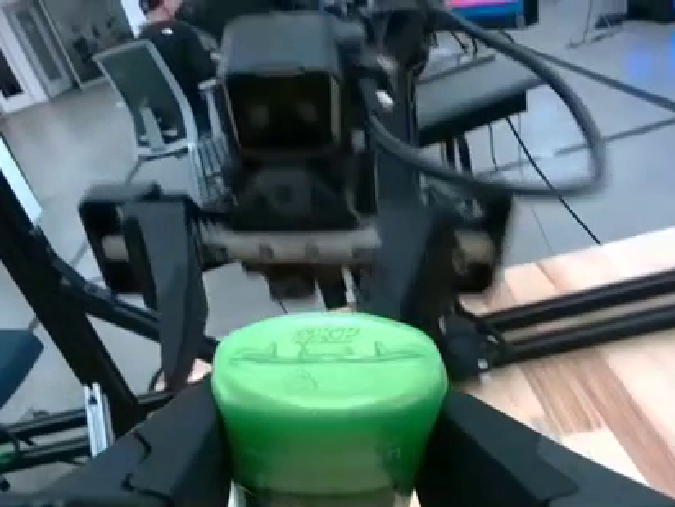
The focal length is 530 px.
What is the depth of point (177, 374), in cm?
18.4
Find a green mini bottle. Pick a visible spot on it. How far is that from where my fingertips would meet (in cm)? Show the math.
Where the fingertips would meet: pixel (320, 388), depth ≈ 10.9 cm
Green mini bottle: pixel (328, 379), depth ≈ 8.3 cm
Ahead = object depth − fingertip depth = 8.3 − 10.9 = -2.6 cm
Right of the fingertips ≈ -0.1 cm
Down from the fingertips ≈ -0.6 cm
Straight-line distance = √(ahead² + right² + down²) = √((-2.6)² + (-0.1)² + (-0.6)²) = 2.7 cm
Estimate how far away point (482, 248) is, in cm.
23.0
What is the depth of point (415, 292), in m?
0.200
